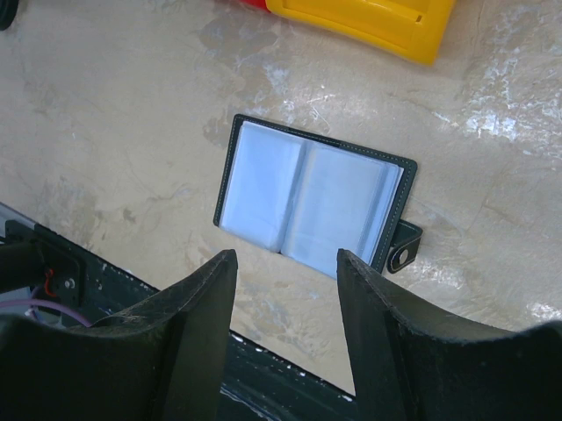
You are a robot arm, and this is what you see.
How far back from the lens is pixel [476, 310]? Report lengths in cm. Around 22.8cm
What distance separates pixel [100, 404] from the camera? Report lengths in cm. Around 5.0cm
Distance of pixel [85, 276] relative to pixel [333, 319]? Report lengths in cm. Around 34.8cm
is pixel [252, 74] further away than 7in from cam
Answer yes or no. Yes
